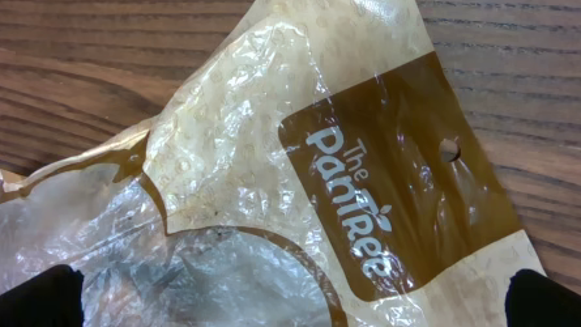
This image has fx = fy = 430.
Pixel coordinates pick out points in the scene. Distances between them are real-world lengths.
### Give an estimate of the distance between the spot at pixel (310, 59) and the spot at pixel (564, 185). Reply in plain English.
About 9.8 centimetres, straight-line.

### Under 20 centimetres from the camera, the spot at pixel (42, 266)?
yes

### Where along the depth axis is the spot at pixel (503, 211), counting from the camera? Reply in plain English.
Looks like 14.7 centimetres.

